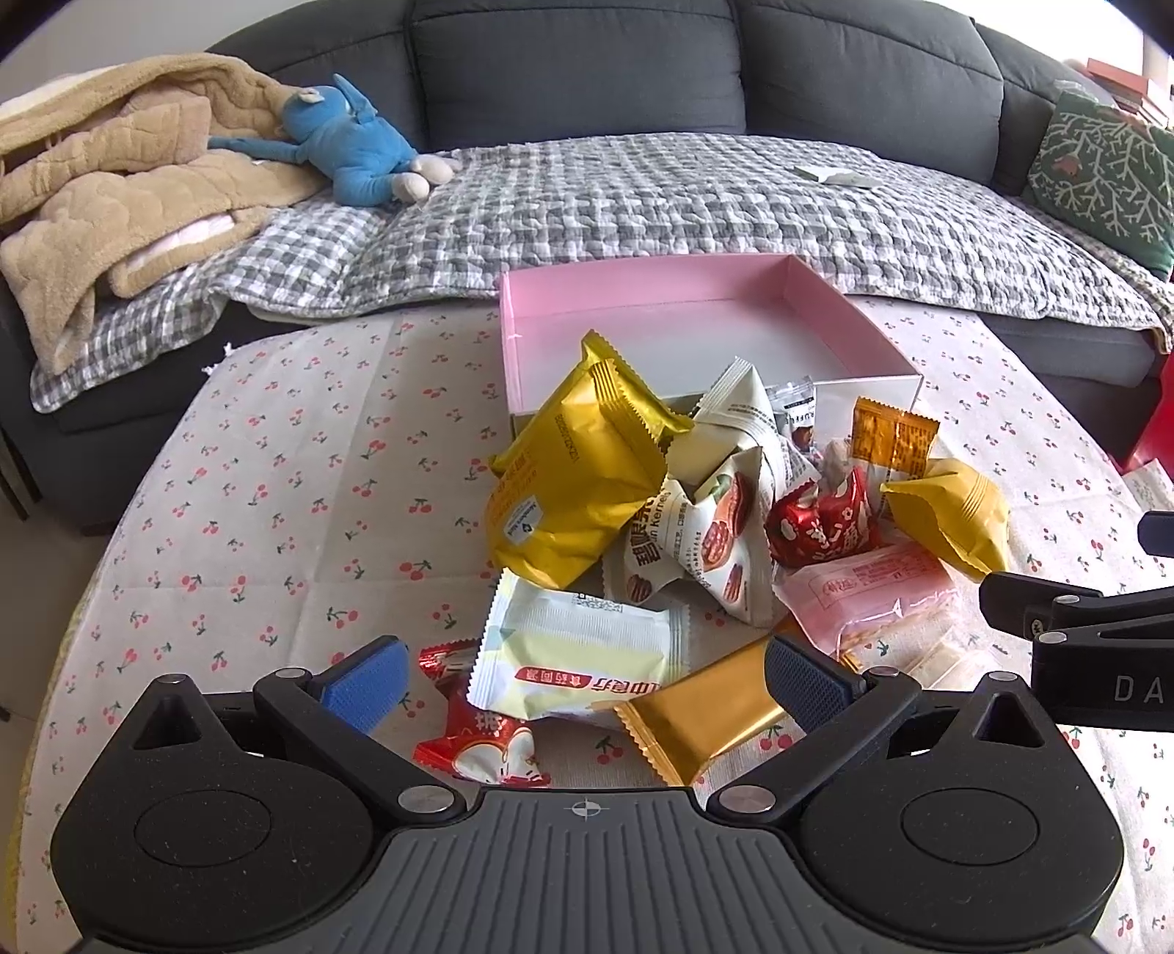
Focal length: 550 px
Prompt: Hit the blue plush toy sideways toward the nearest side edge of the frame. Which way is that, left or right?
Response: Left.

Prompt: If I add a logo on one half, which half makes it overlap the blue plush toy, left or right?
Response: Left.

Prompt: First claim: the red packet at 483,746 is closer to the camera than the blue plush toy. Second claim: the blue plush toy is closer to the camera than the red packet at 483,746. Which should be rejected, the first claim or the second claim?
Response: The second claim.

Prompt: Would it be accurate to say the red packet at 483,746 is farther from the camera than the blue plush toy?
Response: No.

